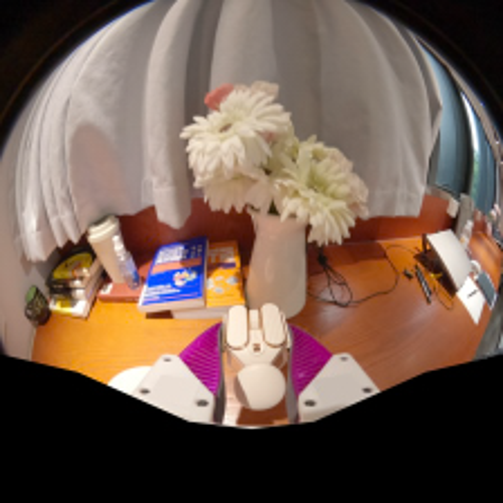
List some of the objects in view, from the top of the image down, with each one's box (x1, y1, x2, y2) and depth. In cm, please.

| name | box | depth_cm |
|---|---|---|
| white flower | [180, 88, 290, 186] | 15.9 |
| white flower | [274, 137, 368, 245] | 20.1 |
| white flower | [202, 175, 254, 213] | 22.9 |
| white vase | [245, 211, 308, 319] | 32.0 |
| white paper cup | [88, 216, 124, 283] | 32.2 |
| blue book | [137, 236, 209, 312] | 40.8 |
| clear plastic bottle | [112, 236, 141, 290] | 36.0 |
| orange book | [173, 240, 245, 319] | 39.1 |
| black cable | [308, 245, 454, 310] | 45.9 |
| red book | [97, 256, 153, 303] | 38.4 |

